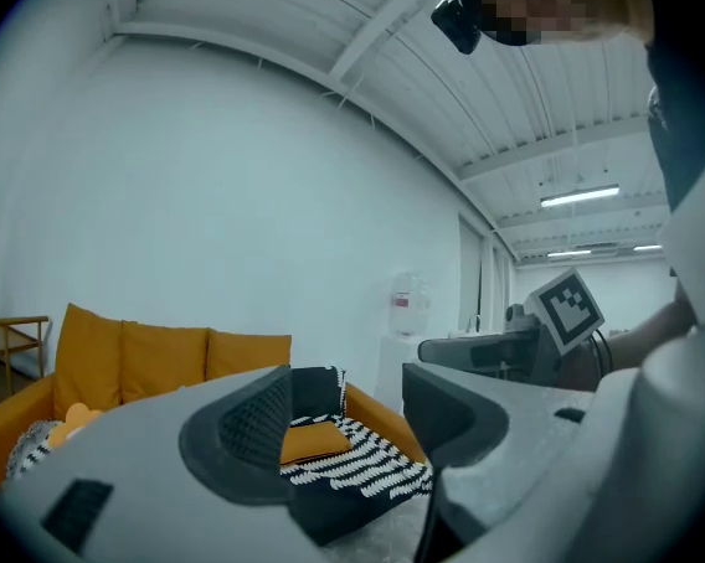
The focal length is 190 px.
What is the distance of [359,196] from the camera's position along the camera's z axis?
4.310 ft

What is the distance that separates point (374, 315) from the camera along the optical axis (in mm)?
1336

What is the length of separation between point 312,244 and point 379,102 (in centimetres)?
144.5

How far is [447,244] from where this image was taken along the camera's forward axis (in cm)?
205.2

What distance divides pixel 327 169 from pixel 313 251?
1.984ft

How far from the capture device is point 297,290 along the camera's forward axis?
40.00 inches

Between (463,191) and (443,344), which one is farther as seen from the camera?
(463,191)

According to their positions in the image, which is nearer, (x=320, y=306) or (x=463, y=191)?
(x=320, y=306)

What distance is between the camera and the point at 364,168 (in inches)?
53.56

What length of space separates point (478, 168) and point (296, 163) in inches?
86.11

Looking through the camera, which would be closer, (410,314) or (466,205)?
(410,314)

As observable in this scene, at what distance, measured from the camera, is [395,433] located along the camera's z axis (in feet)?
2.322

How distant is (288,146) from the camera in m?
1.005

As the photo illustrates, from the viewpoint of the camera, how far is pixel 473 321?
2328 mm

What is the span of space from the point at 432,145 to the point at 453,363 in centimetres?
243.7

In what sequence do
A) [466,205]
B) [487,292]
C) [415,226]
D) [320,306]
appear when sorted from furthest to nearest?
[487,292], [466,205], [415,226], [320,306]

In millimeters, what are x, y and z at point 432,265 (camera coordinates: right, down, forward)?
(815, -155, 1823)

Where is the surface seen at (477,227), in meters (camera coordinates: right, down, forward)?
(2.302, -0.978, 3.017)

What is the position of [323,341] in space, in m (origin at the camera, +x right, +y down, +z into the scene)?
(-0.173, 0.362, 1.090)

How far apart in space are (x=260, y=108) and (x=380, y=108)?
3.280 ft

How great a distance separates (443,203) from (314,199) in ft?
5.741

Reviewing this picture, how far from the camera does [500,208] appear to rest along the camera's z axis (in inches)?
109.72

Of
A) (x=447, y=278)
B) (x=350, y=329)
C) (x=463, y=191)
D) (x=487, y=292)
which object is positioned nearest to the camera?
(x=350, y=329)
